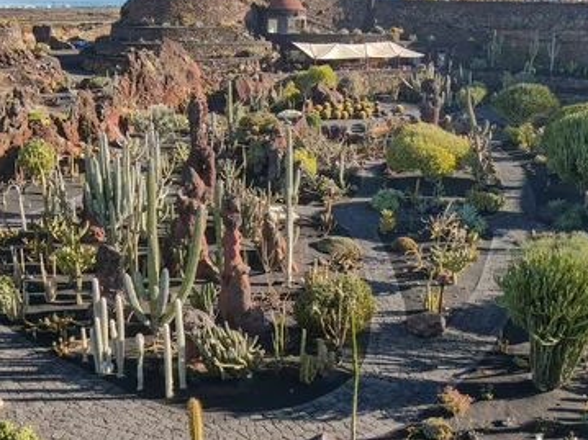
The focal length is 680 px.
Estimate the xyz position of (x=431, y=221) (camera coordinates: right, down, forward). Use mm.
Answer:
(4415, 63, 22594)

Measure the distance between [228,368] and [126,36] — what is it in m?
41.7

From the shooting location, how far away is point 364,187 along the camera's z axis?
27.8 metres

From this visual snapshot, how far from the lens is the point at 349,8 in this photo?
223 feet

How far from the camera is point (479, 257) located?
68.3 ft

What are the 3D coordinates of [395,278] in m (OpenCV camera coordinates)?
(2.76, 1.62, 18.98)

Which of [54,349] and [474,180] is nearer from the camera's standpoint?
[54,349]

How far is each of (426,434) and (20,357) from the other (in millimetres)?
8395

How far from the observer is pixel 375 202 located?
81.5ft

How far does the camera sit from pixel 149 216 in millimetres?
14691

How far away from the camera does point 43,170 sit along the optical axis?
22.7 metres

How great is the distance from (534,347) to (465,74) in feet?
139

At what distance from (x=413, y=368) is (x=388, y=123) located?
2428 cm

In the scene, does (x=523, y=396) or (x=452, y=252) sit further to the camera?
(x=452, y=252)

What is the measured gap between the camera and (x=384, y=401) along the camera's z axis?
43.9ft

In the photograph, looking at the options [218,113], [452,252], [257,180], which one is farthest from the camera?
[218,113]

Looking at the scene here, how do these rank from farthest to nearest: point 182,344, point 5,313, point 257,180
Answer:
point 257,180 → point 5,313 → point 182,344

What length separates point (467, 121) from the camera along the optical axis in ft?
127

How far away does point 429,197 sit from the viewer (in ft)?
85.4

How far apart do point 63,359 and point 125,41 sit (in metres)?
39.7

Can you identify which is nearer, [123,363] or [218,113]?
[123,363]

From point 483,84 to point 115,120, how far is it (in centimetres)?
3089

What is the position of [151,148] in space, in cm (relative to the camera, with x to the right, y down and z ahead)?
(-398, -201, 1878)
